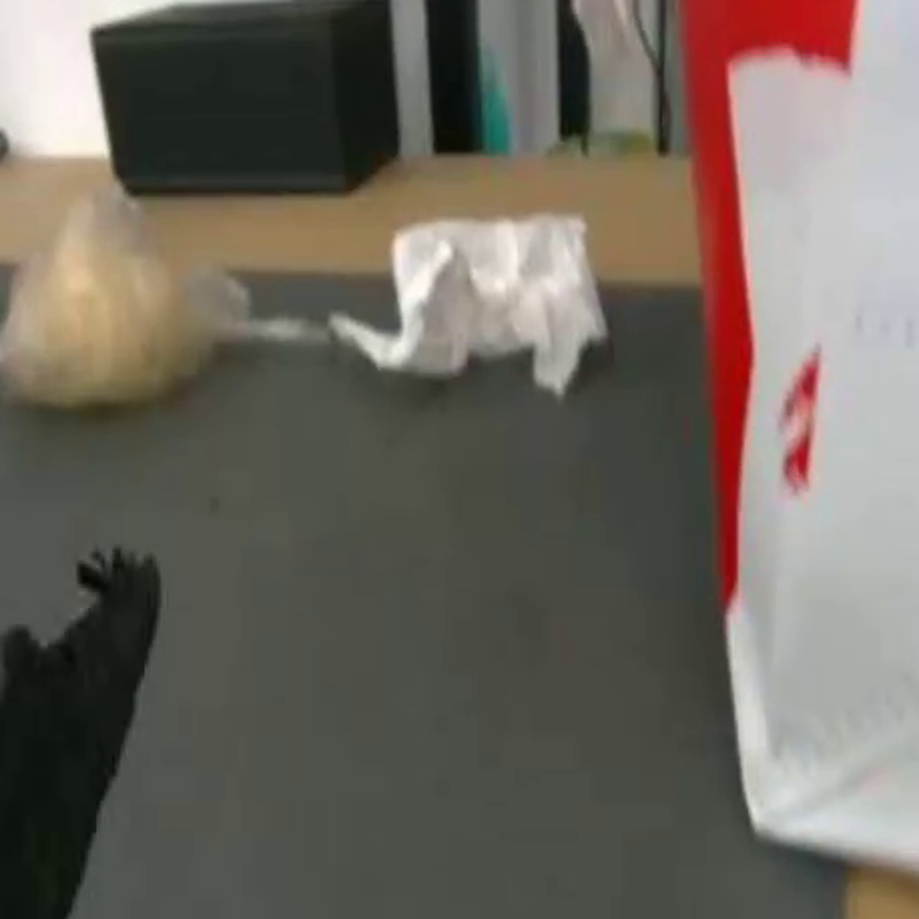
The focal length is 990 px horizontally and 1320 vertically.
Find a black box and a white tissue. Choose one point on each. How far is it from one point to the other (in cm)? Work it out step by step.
Black box: pixel (251, 93), depth ≈ 72.1 cm
White tissue: pixel (492, 287), depth ≈ 44.8 cm
Offset across the image ≈ 24.6 cm
Depth offset = 72.1 - 44.8 = 27.3 cm
Distance = √(offset across the image² + depth offset²) = √(24.6² + 27.3²) = 36.7 cm
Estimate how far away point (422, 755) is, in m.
0.27
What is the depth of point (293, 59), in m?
0.70
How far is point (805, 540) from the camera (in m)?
0.21
